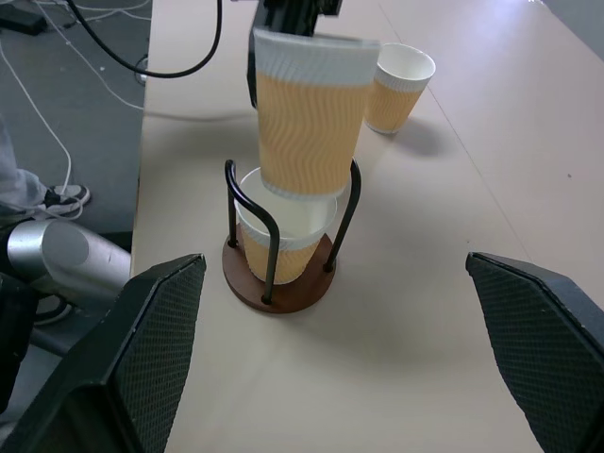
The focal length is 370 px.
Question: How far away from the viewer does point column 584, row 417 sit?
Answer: That's 63 millimetres.

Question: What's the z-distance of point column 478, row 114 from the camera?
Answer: It's about 522 millimetres away.

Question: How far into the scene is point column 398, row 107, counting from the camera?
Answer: It's about 438 millimetres away.

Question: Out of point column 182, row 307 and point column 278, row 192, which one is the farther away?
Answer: Point column 278, row 192 is deeper.

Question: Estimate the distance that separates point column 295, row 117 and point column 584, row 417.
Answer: The distance is about 162 millimetres.

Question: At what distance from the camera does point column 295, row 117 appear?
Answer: I'd say 189 millimetres.

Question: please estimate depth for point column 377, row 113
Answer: I'd say 455 millimetres.

